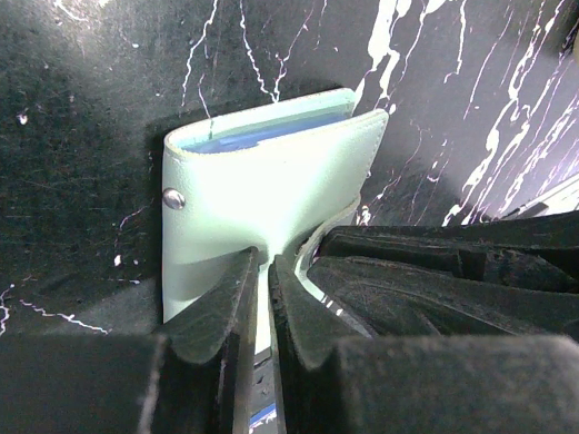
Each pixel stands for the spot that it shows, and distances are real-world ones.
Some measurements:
Prompt: How far is the point at column 310, row 345 from the point at column 7, row 150? No need to be exact. Say it as you would aloud.
Response: seventy-four millimetres

Prompt: How far from the camera would you say the point at column 337, row 112 is? No need to be exact. Say it as you would aloud.
Response: one hundred forty-nine millimetres

Prompt: If I'm looking through this camera, how far away is the point at column 310, row 345? No need to be exact. Say it as you would aloud.
Response: seventy-three millimetres

Prompt: At what distance from the camera does the point at column 7, row 150 appear? No need to be exact. Say it as you would aloud.
Response: eighty-eight millimetres

Prompt: how far is the point at column 147, row 224 from the point at column 208, row 254 in real life
No need to be exact. Say it as you would aloud.
Response: twenty millimetres

